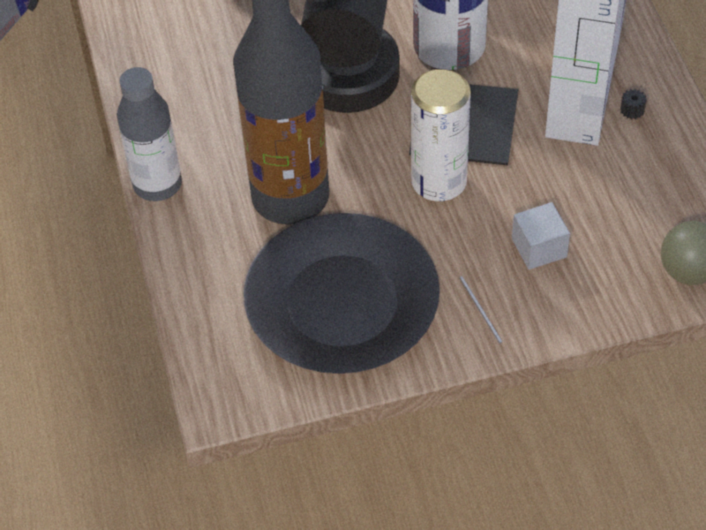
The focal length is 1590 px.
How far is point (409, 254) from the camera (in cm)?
146.9
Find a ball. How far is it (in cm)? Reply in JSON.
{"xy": [686, 253], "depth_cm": 141.5}
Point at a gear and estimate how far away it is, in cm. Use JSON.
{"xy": [633, 104], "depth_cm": 156.1}
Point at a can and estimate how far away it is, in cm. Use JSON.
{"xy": [439, 134], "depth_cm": 143.9}
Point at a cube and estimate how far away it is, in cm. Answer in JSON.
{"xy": [540, 235], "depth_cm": 144.7}
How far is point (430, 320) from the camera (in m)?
1.420
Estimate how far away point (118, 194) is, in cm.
251.5
